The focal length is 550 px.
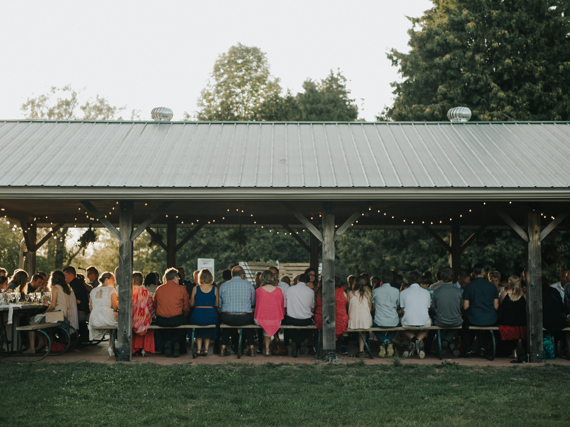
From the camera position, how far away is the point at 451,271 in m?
9.01

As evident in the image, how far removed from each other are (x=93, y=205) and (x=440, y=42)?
16547 millimetres

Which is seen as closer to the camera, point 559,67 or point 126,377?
point 126,377

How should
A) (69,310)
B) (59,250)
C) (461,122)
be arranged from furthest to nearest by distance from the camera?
(59,250) → (461,122) → (69,310)

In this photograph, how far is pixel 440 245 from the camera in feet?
70.0

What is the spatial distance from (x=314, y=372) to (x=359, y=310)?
1.80 m

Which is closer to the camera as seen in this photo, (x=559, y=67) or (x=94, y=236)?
(x=94, y=236)

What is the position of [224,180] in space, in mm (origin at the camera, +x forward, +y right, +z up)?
(8098, -901, 486)

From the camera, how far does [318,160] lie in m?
9.19

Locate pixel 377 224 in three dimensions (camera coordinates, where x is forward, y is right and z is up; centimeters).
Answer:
(1386, 235, -29)

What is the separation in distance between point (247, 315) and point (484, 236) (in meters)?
7.59

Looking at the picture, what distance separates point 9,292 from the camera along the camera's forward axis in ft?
29.8

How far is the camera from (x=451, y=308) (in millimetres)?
8824

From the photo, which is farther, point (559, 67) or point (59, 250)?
point (59, 250)

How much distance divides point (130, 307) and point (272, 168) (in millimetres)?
3104

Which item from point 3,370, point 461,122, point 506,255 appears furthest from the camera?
point 506,255

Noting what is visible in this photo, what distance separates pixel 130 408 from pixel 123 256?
3048 millimetres

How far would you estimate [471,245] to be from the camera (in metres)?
20.6

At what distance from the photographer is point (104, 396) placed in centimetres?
612

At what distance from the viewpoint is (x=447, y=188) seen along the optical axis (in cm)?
794

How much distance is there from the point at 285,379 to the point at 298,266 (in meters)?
18.8

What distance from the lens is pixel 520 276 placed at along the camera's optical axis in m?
21.0

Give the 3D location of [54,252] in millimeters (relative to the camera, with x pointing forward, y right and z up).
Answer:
(27524, -11749, -1982)
